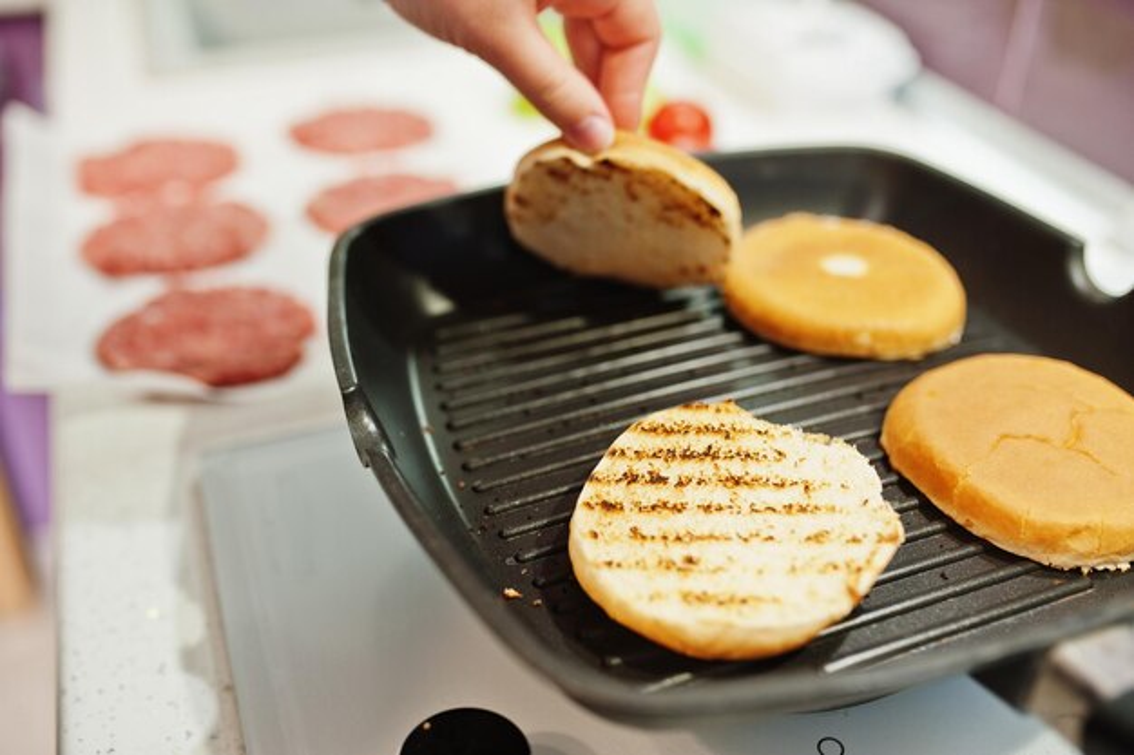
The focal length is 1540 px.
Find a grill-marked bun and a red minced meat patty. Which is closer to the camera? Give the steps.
Grill-marked bun: pixel (729, 533), depth ≈ 47.9 cm
Red minced meat patty: pixel (211, 335), depth ≈ 69.9 cm
Comparison: 47.9 < 69.9
Answer: grill-marked bun
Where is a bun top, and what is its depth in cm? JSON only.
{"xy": [647, 160], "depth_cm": 58.4}
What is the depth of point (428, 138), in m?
0.91
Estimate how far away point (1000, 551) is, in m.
0.51
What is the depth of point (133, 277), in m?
0.76
